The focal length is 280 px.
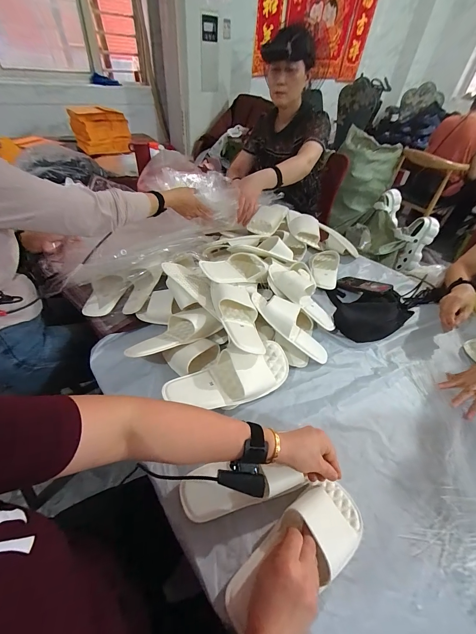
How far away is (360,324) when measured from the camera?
0.718 metres

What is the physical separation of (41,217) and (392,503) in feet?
2.734

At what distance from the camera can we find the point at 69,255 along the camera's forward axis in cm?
81.8

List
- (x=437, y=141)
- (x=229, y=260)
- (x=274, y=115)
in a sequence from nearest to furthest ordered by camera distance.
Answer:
(x=229, y=260) < (x=274, y=115) < (x=437, y=141)

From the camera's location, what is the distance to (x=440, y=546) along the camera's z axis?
0.423 metres

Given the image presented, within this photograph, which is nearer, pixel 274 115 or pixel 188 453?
pixel 188 453

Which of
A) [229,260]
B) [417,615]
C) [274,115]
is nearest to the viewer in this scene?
[417,615]

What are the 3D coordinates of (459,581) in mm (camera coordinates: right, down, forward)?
(313, 373, 396)

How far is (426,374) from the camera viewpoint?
66.1cm

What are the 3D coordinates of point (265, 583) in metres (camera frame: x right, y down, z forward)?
(0.033, 0.316, 0.331)

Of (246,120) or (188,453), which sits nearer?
(188,453)

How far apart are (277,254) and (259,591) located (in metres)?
0.721

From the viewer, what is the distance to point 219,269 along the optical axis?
2.486 ft

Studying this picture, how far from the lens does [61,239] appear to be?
0.806 metres

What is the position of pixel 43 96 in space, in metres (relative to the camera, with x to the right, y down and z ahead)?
(-1.347, -1.522, 1.935)

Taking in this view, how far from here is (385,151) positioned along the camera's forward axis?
2.056 meters

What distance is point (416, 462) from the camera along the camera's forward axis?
50.8 centimetres

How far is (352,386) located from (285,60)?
3.769 ft

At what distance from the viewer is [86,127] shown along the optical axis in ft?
5.541

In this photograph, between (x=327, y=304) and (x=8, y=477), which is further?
(x=327, y=304)

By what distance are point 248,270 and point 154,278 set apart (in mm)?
271

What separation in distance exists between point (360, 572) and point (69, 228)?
80.2 centimetres

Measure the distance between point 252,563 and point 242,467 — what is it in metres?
0.130
